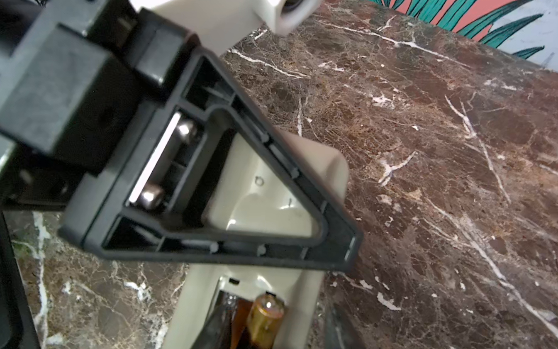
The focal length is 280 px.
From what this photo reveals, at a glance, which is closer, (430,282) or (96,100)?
(96,100)

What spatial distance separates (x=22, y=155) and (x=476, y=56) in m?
0.583

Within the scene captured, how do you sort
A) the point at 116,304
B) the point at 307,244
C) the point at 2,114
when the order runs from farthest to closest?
the point at 116,304 > the point at 307,244 > the point at 2,114

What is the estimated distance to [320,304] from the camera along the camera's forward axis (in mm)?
258

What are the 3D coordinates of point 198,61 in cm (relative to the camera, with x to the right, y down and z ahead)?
(-2.5, -3.2, 8.4)

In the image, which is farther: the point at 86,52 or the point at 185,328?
the point at 185,328

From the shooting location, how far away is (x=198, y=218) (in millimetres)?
103

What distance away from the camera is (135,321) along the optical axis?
0.839 feet

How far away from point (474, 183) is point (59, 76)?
38.0 cm

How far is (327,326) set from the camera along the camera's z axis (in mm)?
88

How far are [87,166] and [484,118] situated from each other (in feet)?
1.499

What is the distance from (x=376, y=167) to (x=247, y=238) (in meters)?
0.282

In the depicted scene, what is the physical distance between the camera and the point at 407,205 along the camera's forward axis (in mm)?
311

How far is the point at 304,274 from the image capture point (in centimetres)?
10.2

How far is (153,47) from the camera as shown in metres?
0.079

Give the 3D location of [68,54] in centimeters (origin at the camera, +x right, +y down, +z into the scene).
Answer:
(-5.0, -2.7, 6.5)

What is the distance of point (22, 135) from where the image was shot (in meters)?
0.062
